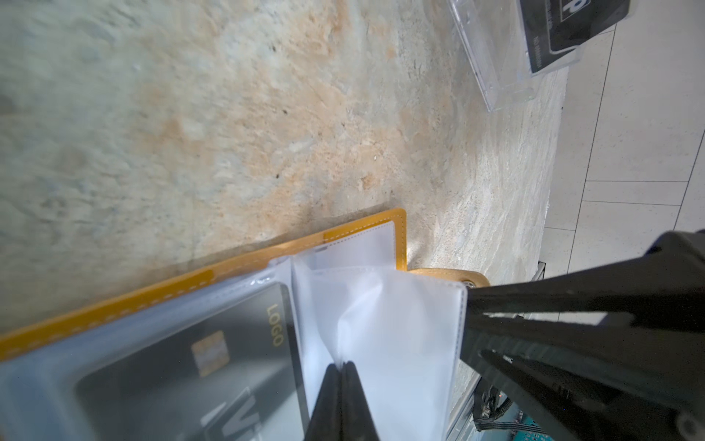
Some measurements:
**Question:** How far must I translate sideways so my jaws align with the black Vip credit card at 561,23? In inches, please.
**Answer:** 5.7 right

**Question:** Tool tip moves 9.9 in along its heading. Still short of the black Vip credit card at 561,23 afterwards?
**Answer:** No

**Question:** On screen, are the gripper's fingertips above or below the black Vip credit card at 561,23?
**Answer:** Below

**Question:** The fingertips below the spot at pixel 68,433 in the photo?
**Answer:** No

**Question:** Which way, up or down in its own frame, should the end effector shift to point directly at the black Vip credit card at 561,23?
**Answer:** up

